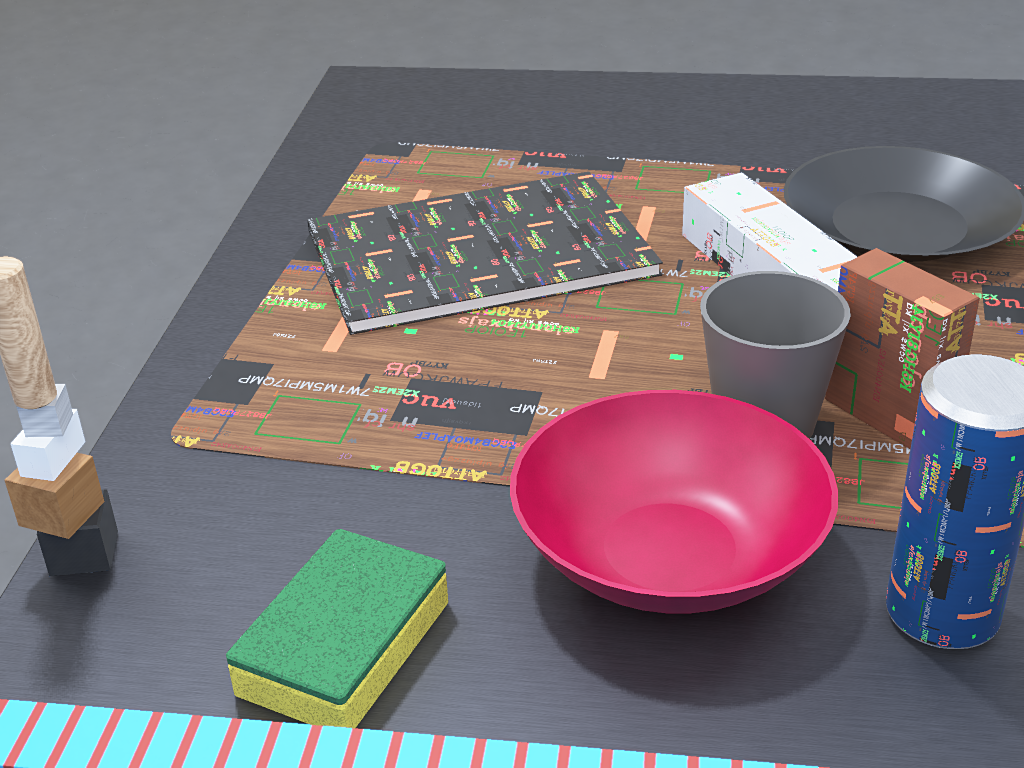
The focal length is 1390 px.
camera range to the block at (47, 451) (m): 0.661
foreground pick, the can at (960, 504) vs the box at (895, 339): can
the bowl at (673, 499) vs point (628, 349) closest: bowl at (673, 499)
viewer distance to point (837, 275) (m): 0.844
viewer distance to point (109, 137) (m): 2.758
